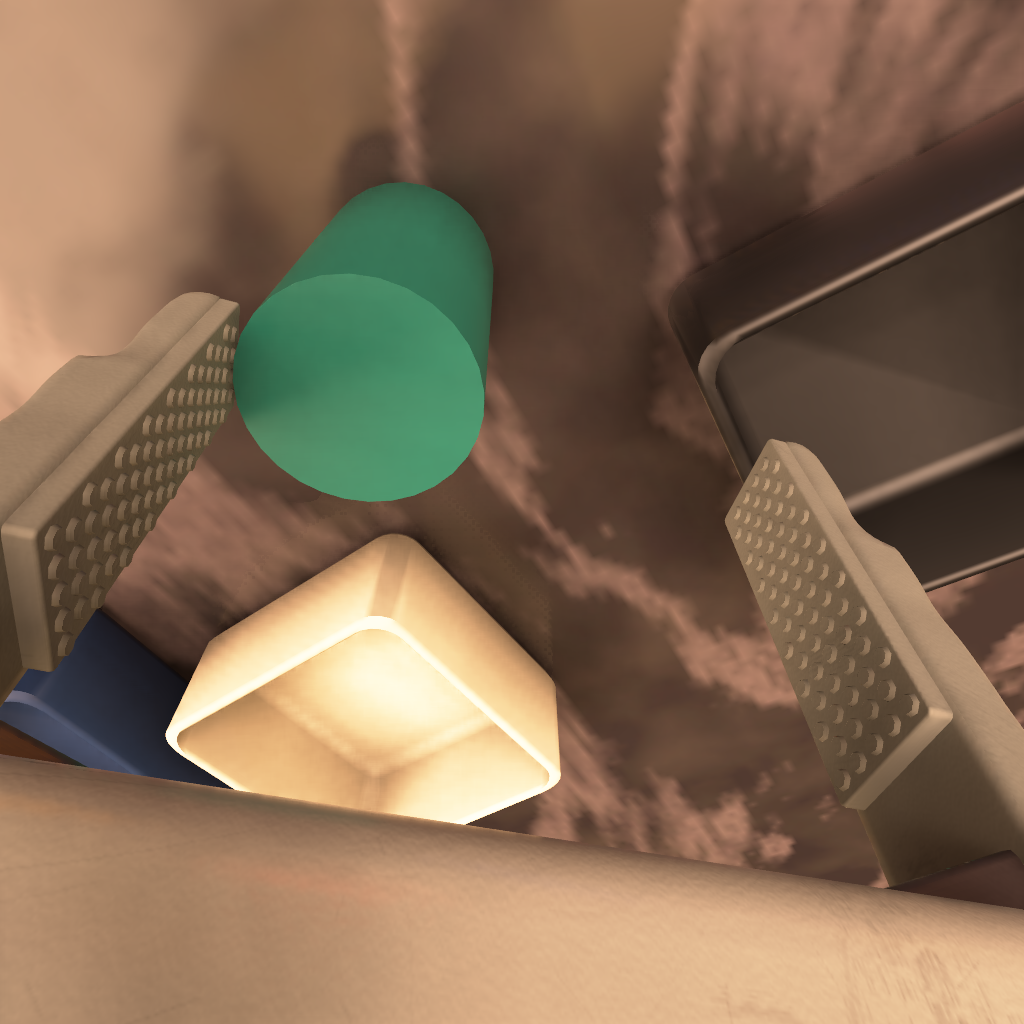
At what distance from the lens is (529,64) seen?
0.17 meters

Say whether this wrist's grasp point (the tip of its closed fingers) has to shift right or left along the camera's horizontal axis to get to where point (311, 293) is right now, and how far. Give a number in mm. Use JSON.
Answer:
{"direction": "left", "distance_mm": 33}

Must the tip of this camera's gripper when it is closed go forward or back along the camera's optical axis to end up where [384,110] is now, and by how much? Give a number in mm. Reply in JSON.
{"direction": "forward", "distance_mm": 28}

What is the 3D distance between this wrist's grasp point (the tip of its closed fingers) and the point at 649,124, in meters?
0.09

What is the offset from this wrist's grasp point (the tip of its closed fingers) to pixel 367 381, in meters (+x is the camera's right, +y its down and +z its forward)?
(-0.025, -0.006, -0.013)

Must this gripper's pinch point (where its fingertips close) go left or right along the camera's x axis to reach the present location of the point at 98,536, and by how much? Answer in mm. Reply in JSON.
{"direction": "left", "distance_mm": 51}

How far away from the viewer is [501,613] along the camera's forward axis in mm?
266

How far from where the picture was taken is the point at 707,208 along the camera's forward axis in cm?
18.5

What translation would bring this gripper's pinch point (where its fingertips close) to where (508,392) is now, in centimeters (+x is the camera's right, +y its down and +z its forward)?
(0.0, -1.8, 7.0)

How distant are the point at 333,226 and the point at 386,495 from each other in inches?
2.39

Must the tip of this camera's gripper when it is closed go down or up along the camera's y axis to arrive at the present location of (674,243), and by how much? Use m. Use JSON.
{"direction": "up", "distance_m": 0.053}

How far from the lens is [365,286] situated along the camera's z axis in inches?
4.79

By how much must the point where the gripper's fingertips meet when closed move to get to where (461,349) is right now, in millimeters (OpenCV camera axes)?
(-8, -11, -17)

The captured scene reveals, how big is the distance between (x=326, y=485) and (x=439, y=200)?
0.08m

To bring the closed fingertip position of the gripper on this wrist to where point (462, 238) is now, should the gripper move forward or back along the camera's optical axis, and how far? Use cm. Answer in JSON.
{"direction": "forward", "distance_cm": 2.1}

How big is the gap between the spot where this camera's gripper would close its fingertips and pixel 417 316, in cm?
3.0

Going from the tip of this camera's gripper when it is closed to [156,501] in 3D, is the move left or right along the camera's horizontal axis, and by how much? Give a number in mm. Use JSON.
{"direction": "left", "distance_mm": 52}

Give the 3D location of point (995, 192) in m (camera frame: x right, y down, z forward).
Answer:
(0.096, -0.064, 0.144)

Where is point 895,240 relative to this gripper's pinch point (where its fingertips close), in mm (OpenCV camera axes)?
(81, -38, 5)

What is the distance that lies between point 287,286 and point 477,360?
0.04 metres
